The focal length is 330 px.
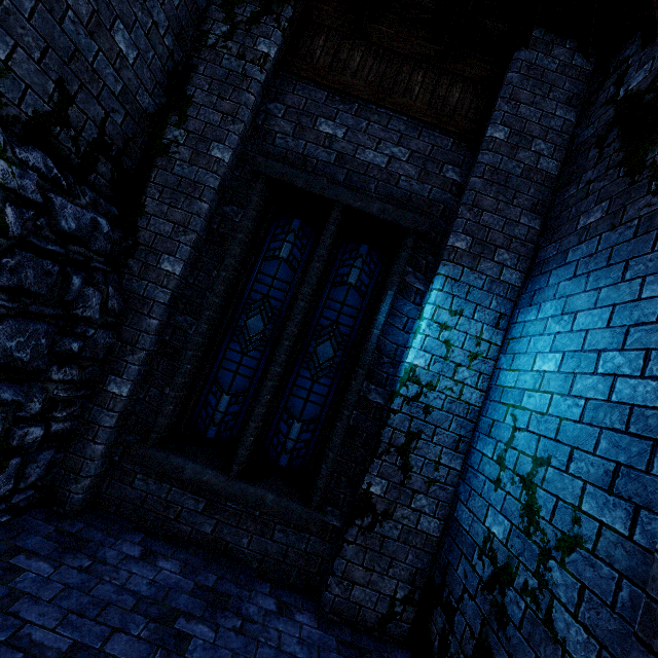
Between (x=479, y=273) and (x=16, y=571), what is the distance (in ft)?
17.2

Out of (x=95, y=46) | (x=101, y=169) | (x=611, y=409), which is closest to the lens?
(x=611, y=409)

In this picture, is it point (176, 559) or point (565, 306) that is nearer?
point (565, 306)

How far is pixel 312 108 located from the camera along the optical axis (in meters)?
4.34

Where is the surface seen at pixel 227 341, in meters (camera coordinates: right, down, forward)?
(-1.35, 0.17, 4.39)

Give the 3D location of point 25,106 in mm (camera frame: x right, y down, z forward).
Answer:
(-2487, -1822, 2693)

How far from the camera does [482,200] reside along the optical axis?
3.97m

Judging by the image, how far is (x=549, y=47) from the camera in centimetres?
418

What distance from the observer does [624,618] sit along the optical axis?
1.76 metres

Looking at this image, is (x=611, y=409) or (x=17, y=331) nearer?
(x=611, y=409)

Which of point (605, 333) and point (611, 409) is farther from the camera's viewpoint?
point (605, 333)

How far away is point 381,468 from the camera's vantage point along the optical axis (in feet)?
12.0

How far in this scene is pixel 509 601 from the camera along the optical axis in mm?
2520

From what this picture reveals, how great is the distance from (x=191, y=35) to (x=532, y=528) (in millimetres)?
6449

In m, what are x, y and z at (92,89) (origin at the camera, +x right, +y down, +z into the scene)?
(-2.29, -2.31, 3.18)

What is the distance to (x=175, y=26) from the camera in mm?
3871

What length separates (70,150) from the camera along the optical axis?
3197mm

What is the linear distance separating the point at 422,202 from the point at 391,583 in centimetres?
447

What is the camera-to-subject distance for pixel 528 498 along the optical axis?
2713 millimetres

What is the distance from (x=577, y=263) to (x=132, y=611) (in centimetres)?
508

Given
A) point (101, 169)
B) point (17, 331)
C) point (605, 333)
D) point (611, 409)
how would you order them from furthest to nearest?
point (101, 169) → point (17, 331) → point (605, 333) → point (611, 409)

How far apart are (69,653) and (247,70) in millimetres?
5785

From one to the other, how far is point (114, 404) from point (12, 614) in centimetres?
177
